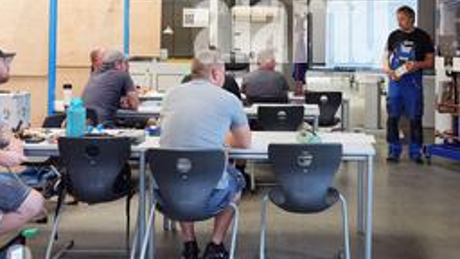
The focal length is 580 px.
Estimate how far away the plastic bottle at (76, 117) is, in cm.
359.4
